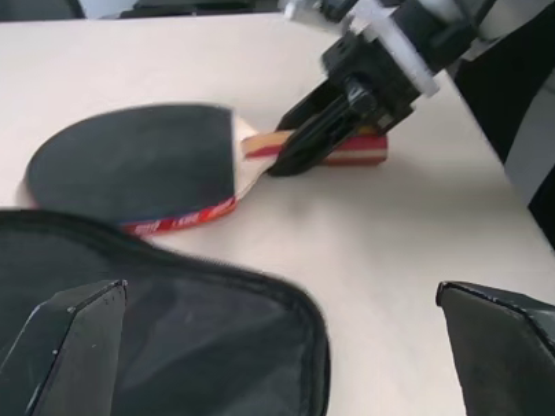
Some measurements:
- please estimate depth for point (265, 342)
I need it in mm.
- 249mm.
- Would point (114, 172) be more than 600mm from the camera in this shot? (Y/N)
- N.
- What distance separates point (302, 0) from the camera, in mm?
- 331mm.
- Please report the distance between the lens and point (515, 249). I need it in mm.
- 326mm.
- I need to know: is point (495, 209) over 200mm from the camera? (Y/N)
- Y.
